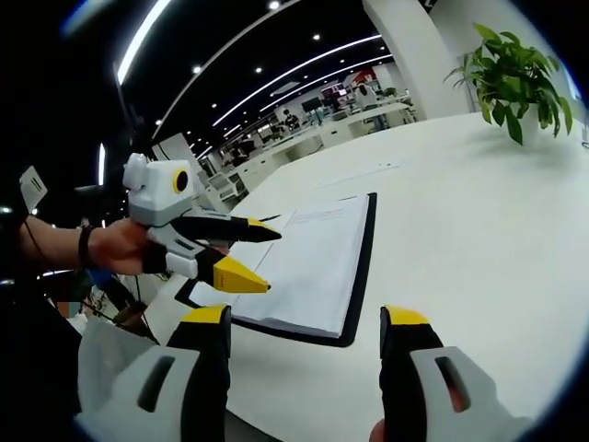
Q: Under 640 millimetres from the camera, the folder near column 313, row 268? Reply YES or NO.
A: YES.
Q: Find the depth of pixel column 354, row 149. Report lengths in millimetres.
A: Roughly 799 millimetres.
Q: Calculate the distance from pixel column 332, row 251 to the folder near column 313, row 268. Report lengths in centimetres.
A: It comes to 4.0 centimetres.
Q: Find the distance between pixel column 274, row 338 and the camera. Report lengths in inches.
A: Approximately 8.4 inches.
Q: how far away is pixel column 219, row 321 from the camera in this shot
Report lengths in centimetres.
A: It's about 7.1 centimetres away.
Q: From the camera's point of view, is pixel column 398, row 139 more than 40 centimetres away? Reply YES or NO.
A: YES.
